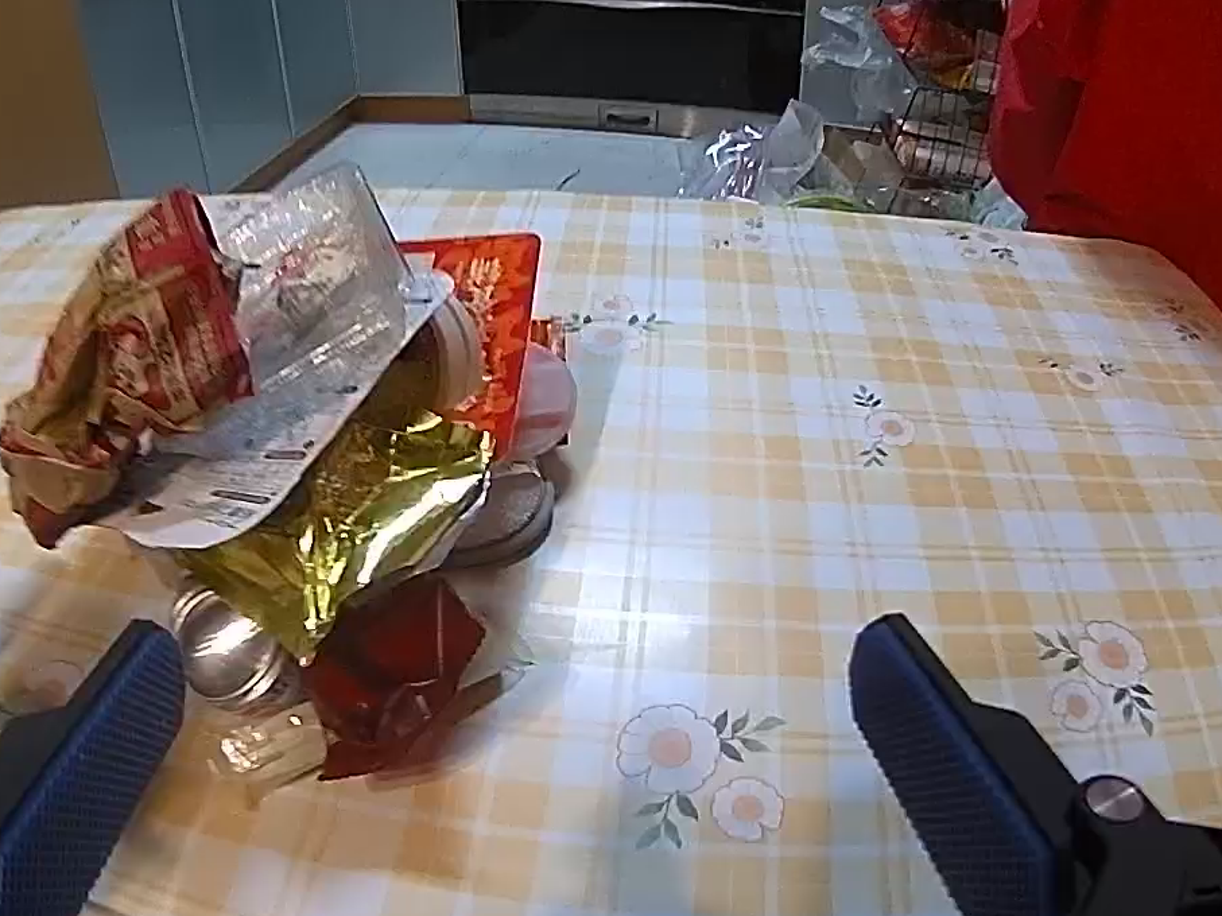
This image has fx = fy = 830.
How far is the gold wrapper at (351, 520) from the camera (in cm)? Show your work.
Real size ≈ 4.6 cm
Edges: (309, 471), (397, 573)
Size in pixels = sqrt((397 - 309)^2 + (573 - 471)^2) = 135 px
Distance = focal length * real size / size in pixels = 830 * 4.6 / 135 = 28.3 cm
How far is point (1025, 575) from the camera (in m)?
0.337
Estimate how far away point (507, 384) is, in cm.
34.8
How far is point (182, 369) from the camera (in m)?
0.259
